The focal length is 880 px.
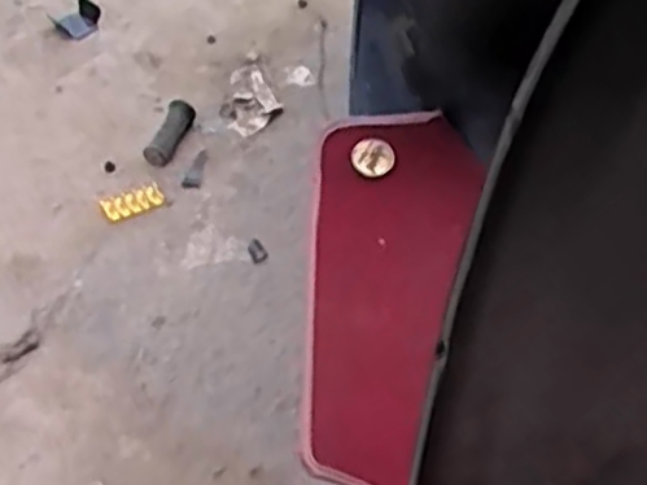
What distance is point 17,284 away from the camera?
1.152m

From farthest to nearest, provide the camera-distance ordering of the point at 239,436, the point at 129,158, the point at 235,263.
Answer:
the point at 129,158 > the point at 235,263 > the point at 239,436

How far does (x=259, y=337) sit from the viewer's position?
1124mm

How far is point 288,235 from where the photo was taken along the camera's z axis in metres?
1.236

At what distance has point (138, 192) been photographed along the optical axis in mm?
1291

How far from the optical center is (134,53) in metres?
1.511

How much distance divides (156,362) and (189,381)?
0.051m

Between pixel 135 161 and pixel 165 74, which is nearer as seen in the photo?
pixel 135 161

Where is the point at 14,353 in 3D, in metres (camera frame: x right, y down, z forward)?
(-0.379, 0.136, 1.091)

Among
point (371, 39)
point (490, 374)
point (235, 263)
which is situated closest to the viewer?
point (490, 374)

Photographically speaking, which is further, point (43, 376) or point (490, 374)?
point (43, 376)

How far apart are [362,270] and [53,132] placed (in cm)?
73.1

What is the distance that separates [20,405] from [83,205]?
352 mm

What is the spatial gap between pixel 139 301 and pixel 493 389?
2.956ft

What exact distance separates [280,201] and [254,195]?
40 mm

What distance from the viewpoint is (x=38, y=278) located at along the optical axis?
3.824 feet

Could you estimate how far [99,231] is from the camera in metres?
1.249

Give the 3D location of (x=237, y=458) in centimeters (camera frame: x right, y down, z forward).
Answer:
(-9.6, 24.3, 99.6)

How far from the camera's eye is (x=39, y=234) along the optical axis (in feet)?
4.006

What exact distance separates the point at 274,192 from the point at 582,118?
103.8 cm

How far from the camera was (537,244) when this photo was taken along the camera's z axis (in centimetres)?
26.8

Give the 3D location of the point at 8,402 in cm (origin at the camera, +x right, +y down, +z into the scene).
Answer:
(-36.8, 18.7, 104.0)

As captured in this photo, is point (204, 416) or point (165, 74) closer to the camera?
point (204, 416)
